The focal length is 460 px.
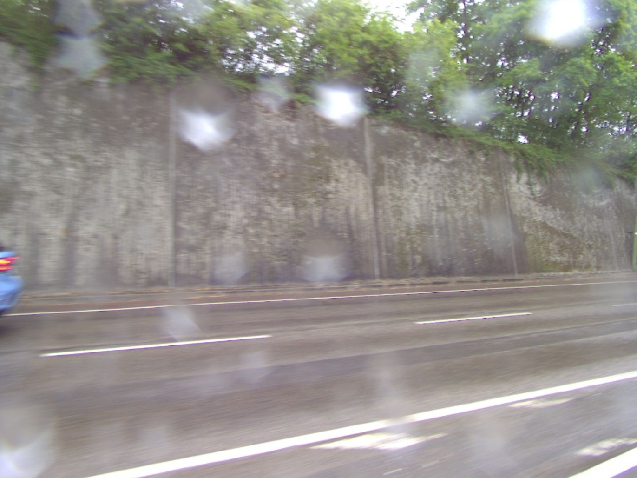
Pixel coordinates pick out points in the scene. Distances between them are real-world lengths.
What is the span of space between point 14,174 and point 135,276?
325cm

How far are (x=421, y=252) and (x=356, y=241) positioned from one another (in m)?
2.41

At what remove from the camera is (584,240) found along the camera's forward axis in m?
19.1

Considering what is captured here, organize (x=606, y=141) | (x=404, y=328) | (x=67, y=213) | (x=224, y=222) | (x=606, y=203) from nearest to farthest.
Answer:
(x=404, y=328)
(x=67, y=213)
(x=224, y=222)
(x=606, y=203)
(x=606, y=141)

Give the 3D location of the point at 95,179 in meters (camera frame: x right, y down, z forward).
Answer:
(-5.04, -1.29, 9.92)

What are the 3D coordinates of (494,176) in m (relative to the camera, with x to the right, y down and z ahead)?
(6.22, -2.15, 17.07)

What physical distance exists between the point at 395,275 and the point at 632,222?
13.0 metres

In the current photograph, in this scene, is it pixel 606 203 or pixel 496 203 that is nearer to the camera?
pixel 496 203

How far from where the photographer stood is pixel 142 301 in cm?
937

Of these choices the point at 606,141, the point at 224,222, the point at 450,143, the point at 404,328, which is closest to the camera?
the point at 404,328

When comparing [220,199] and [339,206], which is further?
[339,206]

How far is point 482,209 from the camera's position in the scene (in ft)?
54.2

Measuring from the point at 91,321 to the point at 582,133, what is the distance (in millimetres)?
20576

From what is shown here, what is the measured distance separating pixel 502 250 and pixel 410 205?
4.19 metres

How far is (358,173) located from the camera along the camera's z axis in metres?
13.9

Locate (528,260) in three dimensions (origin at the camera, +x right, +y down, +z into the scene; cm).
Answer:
(743, 72, 1715)

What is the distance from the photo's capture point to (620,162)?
23.2 meters

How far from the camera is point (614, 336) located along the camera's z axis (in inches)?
298

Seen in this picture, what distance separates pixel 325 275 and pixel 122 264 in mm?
5334

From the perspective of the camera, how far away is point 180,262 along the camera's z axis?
1061cm

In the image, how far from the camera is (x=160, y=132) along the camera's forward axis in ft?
35.6

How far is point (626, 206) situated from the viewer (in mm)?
21180

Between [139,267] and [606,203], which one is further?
[606,203]
